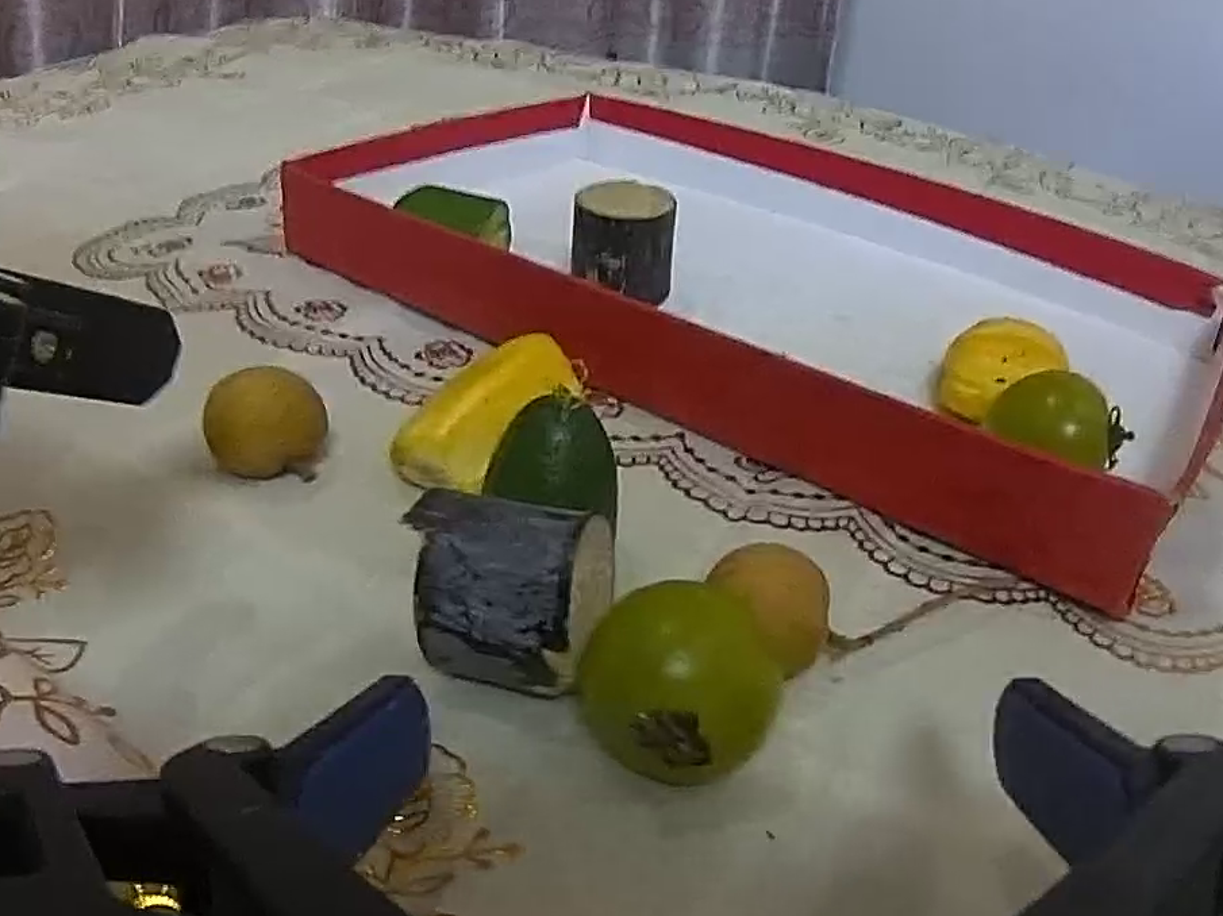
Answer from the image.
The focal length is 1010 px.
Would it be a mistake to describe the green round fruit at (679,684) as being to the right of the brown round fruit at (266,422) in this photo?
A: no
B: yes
A
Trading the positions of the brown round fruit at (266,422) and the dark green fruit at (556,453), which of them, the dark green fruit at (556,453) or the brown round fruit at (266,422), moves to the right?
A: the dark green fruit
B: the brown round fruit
B
